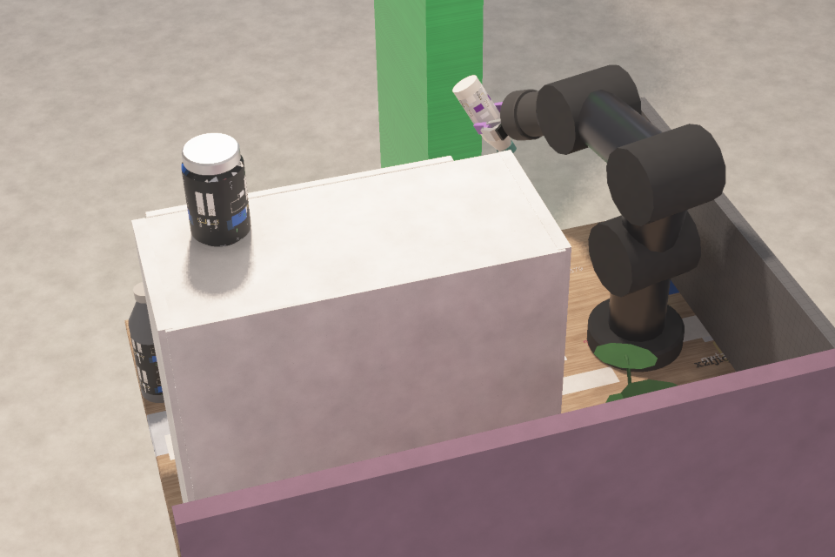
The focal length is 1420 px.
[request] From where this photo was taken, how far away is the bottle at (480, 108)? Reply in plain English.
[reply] The bottle at (480, 108) is at a depth of 223 cm.
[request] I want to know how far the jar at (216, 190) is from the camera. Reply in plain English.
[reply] The depth of the jar at (216, 190) is 146 cm.
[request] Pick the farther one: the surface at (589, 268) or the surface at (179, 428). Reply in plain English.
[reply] Of the surface at (589, 268) and the surface at (179, 428), the camera is farther from the surface at (589, 268).
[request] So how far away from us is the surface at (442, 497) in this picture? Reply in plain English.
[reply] The estimated depth of the surface at (442, 497) from the camera is 115 cm.
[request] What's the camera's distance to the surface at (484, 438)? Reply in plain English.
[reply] In camera coordinates, the surface at (484, 438) has a depth of 114 cm.
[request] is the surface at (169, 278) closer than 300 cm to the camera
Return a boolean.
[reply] true
